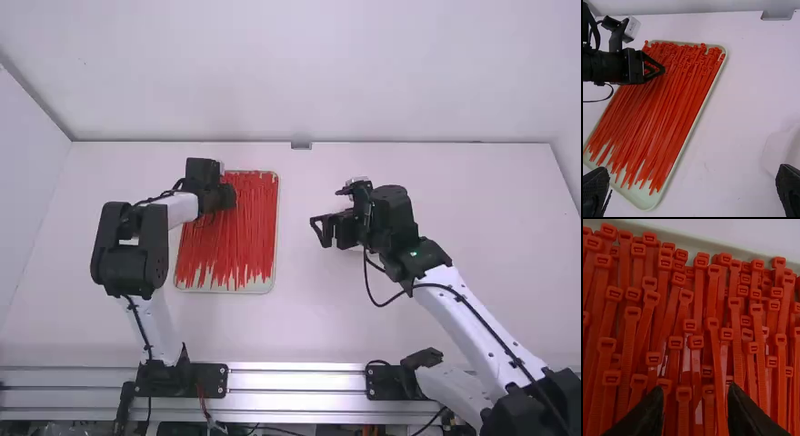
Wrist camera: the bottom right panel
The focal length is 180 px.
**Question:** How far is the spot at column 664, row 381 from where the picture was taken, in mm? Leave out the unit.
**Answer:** 106

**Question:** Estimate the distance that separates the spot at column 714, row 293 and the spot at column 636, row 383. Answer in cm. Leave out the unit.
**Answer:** 7.7

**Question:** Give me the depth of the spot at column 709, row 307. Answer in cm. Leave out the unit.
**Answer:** 12.1

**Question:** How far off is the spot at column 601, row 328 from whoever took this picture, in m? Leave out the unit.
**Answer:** 0.103

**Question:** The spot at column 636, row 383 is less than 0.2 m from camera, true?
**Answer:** yes

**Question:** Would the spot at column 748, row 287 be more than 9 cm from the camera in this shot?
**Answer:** yes

